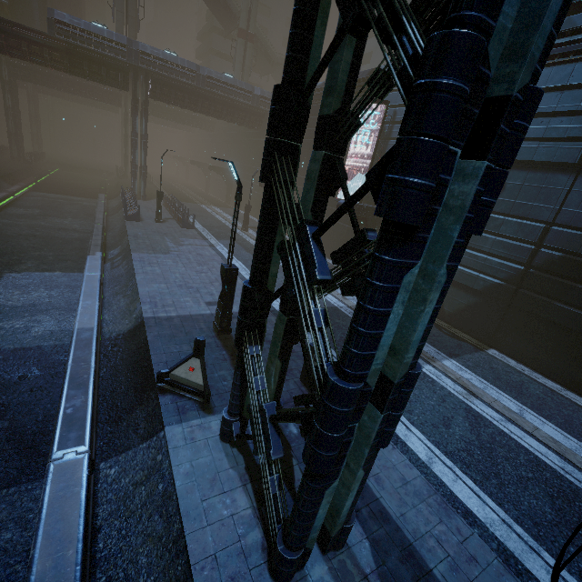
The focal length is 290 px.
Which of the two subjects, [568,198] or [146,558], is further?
[568,198]

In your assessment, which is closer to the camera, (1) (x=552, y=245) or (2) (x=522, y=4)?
(2) (x=522, y=4)

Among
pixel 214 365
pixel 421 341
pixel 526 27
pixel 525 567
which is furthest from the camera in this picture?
pixel 214 365

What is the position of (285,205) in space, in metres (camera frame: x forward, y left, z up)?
(4.05, 0.08, 1.20)

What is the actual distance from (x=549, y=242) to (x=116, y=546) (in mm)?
16779

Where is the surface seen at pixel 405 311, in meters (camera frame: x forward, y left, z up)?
(3.35, -1.32, -0.24)

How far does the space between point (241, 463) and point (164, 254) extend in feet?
45.8

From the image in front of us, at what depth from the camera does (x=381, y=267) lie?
265 centimetres

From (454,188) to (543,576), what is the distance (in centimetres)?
711

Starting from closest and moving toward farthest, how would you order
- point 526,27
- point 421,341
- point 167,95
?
1. point 526,27
2. point 421,341
3. point 167,95

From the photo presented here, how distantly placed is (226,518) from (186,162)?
7261cm

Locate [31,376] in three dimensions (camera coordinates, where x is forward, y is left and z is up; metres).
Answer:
(8.27, 7.38, -2.44)

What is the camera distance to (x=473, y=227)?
9.58 feet

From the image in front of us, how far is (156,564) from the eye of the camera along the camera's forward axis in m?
4.72

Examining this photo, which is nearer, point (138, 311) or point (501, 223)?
point (138, 311)

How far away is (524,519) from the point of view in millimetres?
6109

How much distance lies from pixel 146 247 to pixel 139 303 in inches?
286

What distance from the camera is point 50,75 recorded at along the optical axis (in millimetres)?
38125

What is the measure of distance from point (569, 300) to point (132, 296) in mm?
17847

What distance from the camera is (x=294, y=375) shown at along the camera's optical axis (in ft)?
29.6

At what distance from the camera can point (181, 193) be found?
44.9 m

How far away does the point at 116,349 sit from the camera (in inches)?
385

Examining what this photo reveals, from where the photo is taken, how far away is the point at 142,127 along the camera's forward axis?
29.6m
